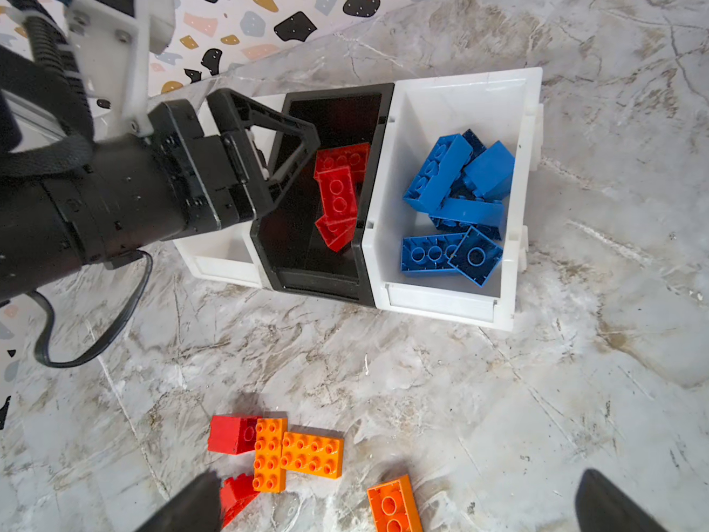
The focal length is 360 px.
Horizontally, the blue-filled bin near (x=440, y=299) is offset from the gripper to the right.
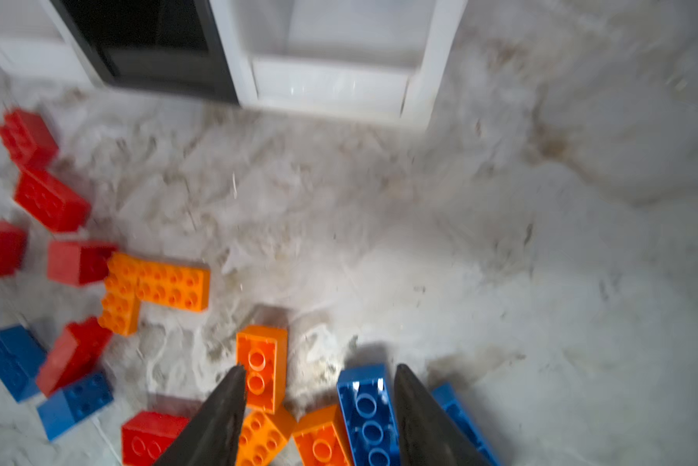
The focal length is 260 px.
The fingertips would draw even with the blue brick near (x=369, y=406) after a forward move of 38mm.
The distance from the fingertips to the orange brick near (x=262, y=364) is 103mm.
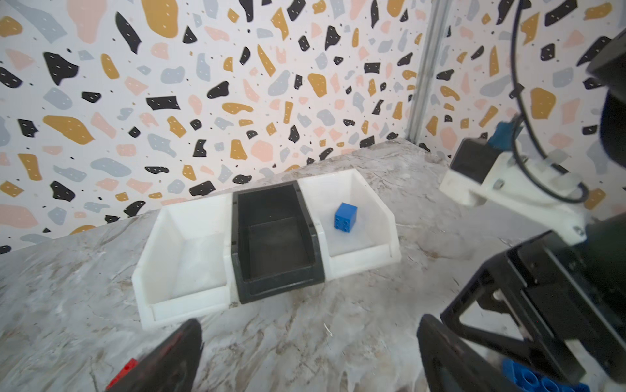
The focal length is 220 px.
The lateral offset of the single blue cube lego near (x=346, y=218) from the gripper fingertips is 72mm right.
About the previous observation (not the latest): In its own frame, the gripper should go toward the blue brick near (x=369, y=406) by 32mm right and 79mm down.
